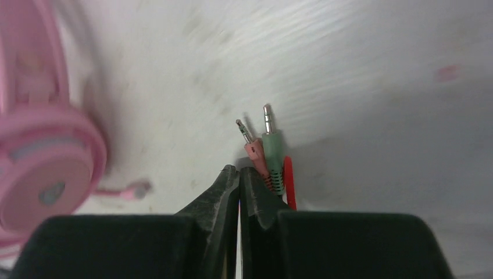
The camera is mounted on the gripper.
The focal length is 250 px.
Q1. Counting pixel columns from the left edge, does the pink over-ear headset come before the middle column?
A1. yes

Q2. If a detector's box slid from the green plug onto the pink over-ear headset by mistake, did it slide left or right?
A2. left

